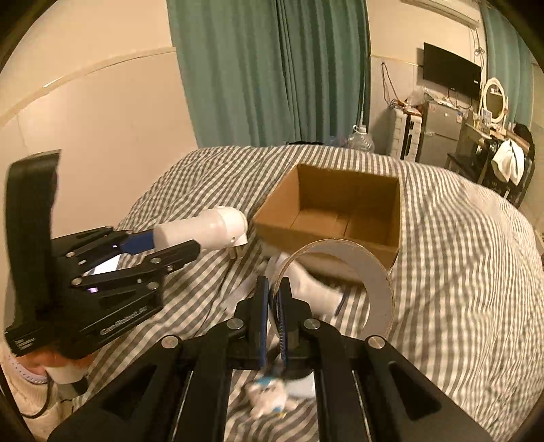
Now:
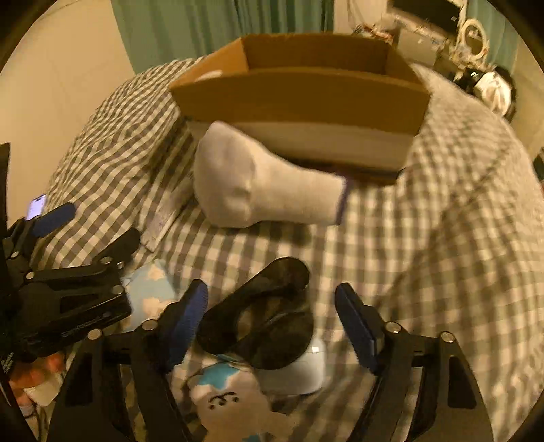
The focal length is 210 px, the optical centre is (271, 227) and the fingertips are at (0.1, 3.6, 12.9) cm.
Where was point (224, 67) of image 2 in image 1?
[285, 196]
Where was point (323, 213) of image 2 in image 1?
[330, 310]
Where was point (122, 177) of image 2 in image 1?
[210, 263]
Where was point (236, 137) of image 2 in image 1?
[292, 266]
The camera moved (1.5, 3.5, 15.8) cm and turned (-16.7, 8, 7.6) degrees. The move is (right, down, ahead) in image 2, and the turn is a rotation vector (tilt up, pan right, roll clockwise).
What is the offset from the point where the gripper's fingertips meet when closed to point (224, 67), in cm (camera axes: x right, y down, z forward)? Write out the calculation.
Match in image 1: (285, 196)
Lens distortion: too large to triangulate
Depth ≈ 19.9 cm
Right of the camera ≈ -5.9 cm
Down from the camera ≈ -19.8 cm
From the fingertips = (right, down, depth) - fingertips = (-5.9, -19.8, 19.9) - (0.1, 3.6, 12.9) = (-6.0, -23.4, 7.0) cm
Between the fingers? no
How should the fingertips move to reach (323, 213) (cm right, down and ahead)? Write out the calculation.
Match in image 1: (330, 310)
Lens distortion: too large to triangulate
Depth ≈ 14.1 cm
Right of the camera = (x - centre x) × depth / focal length = (323 - 271) × 14.1 / 210 = 3.5 cm
Down from the camera = (y - centre y) × depth / focal length = (213 - 227) × 14.1 / 210 = -0.9 cm
From the fingertips = (right, down, depth) - fingertips = (3.5, -0.9, 14.1) - (0.1, 3.6, 12.9) = (3.4, -4.5, 1.2) cm
Between the fingers? no
